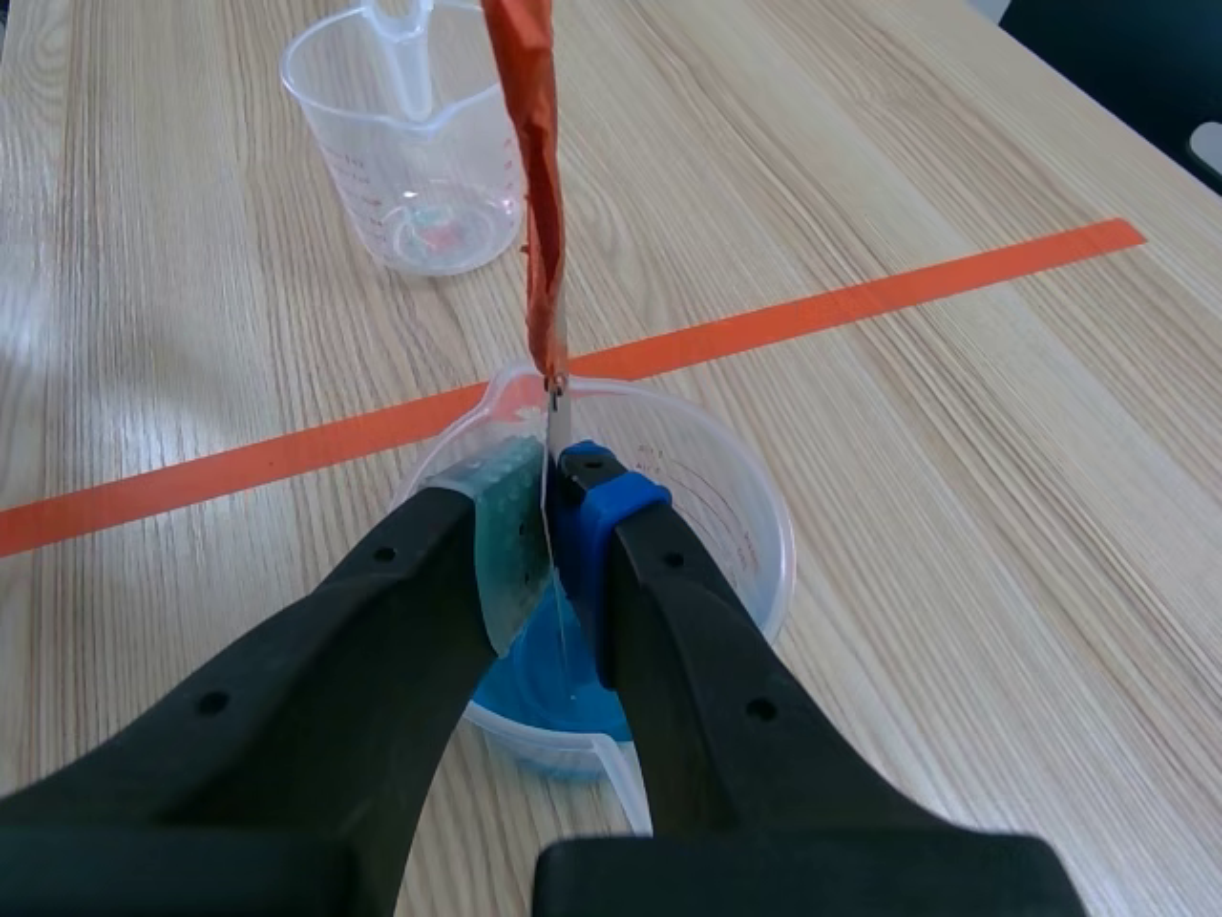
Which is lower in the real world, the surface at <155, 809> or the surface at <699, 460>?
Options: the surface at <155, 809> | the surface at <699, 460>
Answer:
the surface at <699, 460>
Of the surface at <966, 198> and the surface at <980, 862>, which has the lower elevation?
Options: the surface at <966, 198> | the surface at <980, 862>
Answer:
the surface at <966, 198>
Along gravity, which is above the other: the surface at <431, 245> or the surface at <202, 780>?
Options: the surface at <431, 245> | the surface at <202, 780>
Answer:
the surface at <202, 780>
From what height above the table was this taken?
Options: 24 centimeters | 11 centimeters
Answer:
24 centimeters
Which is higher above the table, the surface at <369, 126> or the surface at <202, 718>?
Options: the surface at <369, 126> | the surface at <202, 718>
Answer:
the surface at <202, 718>
